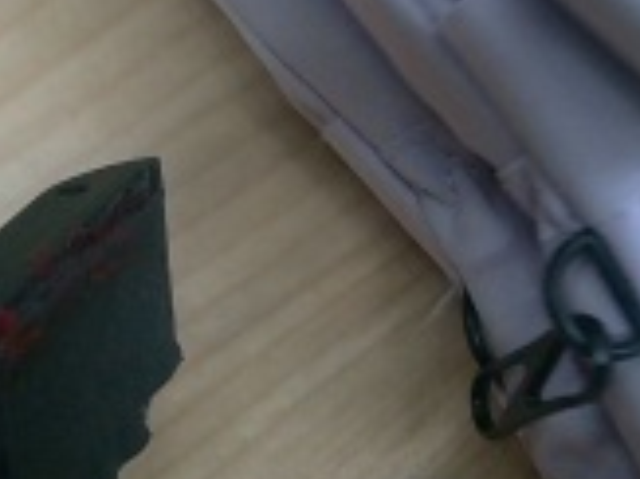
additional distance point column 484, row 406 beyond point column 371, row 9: 0.025 m
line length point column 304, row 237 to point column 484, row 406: 0.034 m
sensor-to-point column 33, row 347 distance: 0.071 m
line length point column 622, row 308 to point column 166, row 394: 0.057 m
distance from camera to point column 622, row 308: 0.084 m
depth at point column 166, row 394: 0.110 m
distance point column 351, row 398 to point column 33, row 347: 0.052 m
